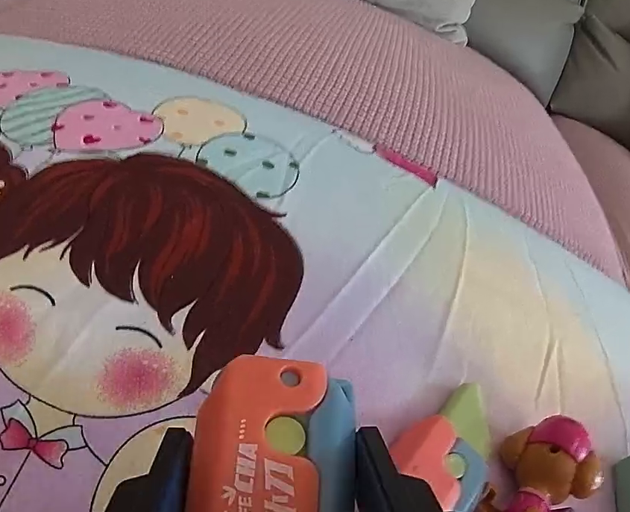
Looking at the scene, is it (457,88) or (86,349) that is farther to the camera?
(457,88)

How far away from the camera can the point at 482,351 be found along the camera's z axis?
220mm

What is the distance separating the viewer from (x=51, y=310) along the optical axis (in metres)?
0.154

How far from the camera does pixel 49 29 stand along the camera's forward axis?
0.343m

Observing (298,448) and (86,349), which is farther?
(86,349)

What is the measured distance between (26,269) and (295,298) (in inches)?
4.58

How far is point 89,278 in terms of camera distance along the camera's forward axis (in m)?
0.169

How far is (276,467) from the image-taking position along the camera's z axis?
0.092 meters

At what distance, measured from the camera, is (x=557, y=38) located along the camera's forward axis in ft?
2.470

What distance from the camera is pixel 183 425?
14.8cm

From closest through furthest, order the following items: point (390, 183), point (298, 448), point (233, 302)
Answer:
point (298, 448), point (233, 302), point (390, 183)

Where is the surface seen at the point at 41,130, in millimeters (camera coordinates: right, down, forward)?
(-148, -76, 216)

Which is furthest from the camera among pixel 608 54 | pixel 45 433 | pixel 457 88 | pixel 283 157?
pixel 608 54

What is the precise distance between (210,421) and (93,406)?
0.227 ft

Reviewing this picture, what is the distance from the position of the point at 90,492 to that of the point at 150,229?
0.379 feet

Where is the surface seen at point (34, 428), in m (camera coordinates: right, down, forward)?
(-0.096, 0.057, 0.128)

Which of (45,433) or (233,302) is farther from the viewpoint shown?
(233,302)

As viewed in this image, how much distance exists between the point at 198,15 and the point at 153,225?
33.2 centimetres

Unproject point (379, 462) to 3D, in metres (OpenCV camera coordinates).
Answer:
(0.015, 0.045, 0.094)

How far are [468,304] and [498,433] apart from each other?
0.073 meters

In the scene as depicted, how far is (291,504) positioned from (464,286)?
187 millimetres

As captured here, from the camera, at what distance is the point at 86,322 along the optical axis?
0.157 meters

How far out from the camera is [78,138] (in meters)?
0.220
